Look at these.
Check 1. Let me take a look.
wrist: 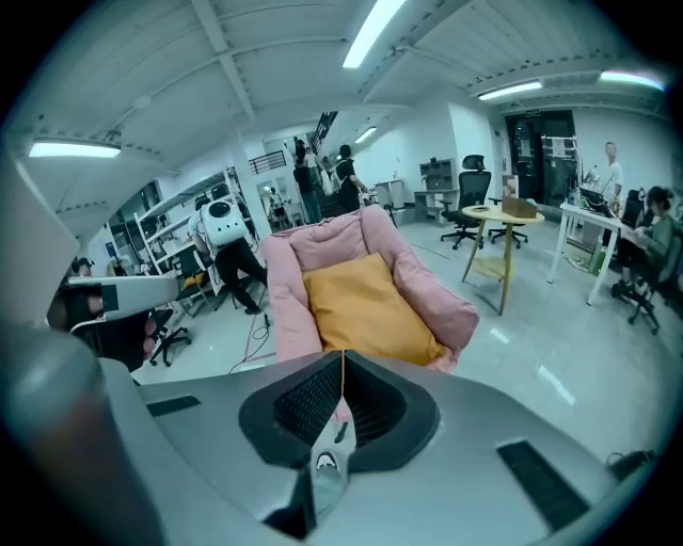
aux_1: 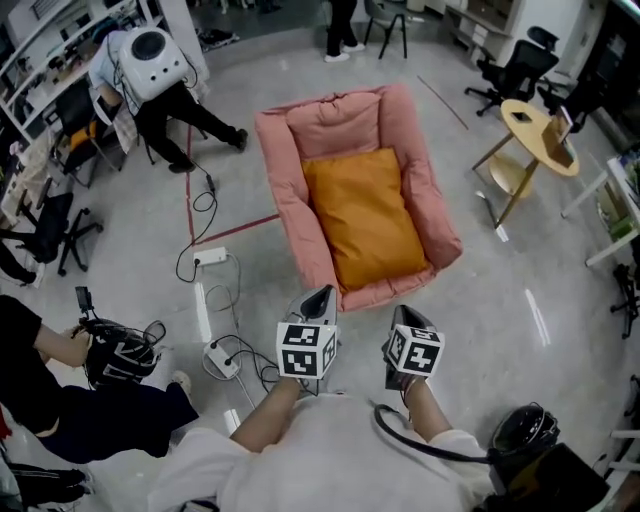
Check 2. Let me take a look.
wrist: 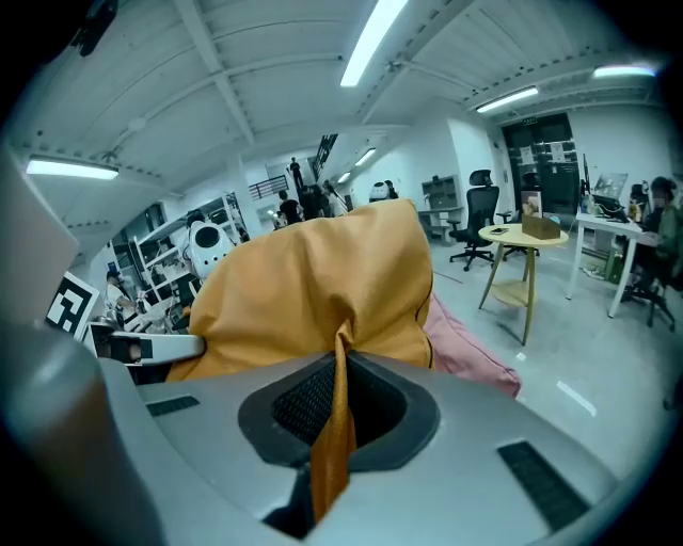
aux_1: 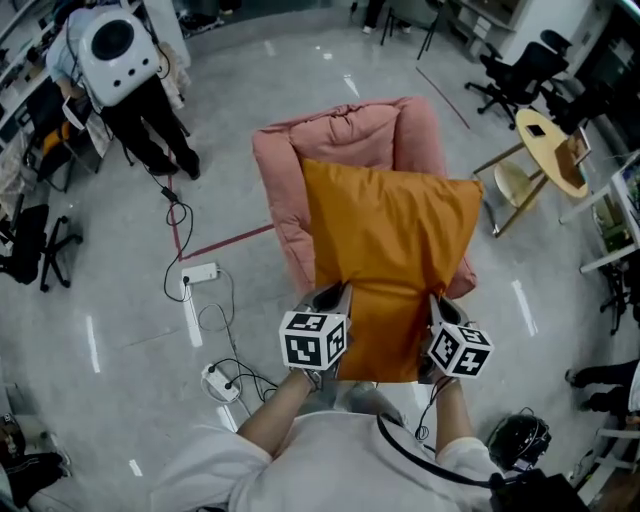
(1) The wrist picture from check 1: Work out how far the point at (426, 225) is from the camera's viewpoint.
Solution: 2.98 m
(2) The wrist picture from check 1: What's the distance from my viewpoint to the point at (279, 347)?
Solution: 0.44 m
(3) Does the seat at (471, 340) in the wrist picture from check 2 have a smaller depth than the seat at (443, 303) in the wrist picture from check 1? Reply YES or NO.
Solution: YES
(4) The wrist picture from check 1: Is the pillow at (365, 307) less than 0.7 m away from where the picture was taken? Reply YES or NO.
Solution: YES
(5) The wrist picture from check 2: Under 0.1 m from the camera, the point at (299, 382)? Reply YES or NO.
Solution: YES
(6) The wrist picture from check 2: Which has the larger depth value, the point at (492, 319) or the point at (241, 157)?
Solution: the point at (241, 157)
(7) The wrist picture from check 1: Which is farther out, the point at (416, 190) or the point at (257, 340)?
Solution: the point at (416, 190)
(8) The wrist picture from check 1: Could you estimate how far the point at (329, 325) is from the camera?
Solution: 0.51 m
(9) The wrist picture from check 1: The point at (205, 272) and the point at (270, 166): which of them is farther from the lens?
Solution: the point at (270, 166)
